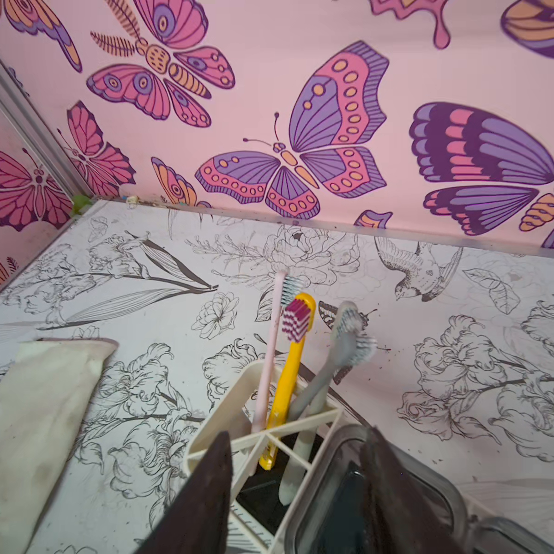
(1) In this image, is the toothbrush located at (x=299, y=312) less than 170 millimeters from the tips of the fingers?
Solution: yes
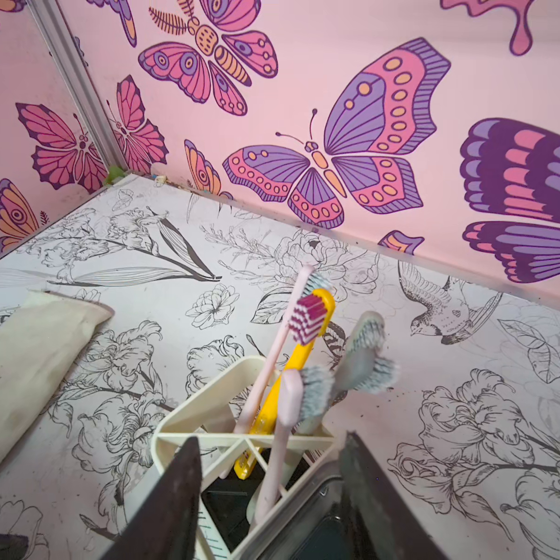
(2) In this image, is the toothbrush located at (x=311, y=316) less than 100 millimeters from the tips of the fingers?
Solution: yes
